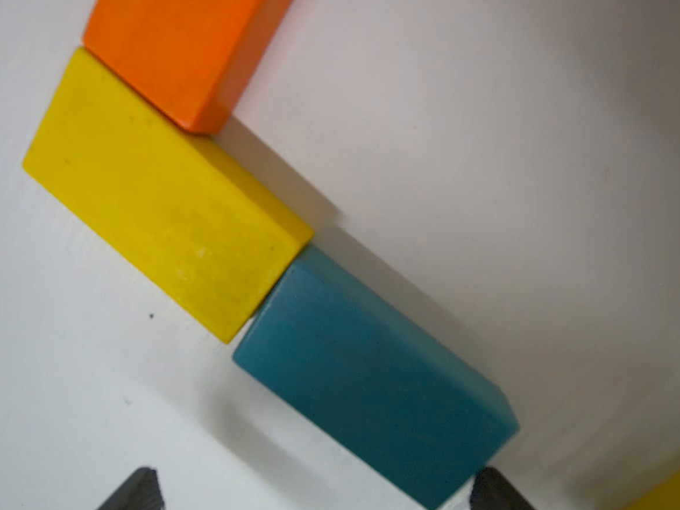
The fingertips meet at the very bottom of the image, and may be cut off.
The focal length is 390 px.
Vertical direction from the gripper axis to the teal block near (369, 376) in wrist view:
Up.
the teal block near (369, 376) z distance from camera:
8.5 centimetres.
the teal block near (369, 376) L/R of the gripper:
Right.
